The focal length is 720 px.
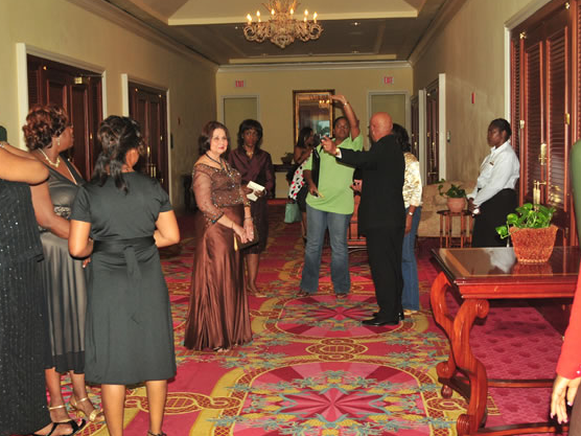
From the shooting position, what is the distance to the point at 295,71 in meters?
19.1

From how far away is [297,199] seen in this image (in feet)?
26.9

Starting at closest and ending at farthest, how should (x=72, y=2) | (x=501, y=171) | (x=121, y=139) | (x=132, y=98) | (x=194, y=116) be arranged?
(x=121, y=139)
(x=501, y=171)
(x=72, y=2)
(x=132, y=98)
(x=194, y=116)

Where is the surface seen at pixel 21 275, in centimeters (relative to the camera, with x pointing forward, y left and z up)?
(314, 120, -26)

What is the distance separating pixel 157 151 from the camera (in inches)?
523

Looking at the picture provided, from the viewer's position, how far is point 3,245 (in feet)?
9.94

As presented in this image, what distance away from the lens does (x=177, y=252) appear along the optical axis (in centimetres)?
971

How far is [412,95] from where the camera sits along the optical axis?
18761mm

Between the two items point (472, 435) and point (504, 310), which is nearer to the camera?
point (472, 435)

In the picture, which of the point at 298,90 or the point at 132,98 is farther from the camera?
the point at 298,90

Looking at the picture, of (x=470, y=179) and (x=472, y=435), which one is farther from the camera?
(x=470, y=179)

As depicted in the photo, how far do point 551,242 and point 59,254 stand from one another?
242 cm

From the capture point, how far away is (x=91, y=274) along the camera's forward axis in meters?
3.13

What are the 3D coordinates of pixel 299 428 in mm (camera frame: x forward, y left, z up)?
(3670, -46, -1081)

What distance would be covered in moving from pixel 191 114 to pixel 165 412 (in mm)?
12806

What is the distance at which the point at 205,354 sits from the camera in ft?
16.6

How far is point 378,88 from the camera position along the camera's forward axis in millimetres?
19103

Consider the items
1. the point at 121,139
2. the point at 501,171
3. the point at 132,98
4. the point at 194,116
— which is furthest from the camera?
the point at 194,116

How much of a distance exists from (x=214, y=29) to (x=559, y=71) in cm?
885

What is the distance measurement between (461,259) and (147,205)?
1.61 metres

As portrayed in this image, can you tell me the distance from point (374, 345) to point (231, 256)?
1.23 metres

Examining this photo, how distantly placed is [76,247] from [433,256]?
1.99 meters

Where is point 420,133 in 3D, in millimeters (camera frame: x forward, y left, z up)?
(15007, -2671, 1739)
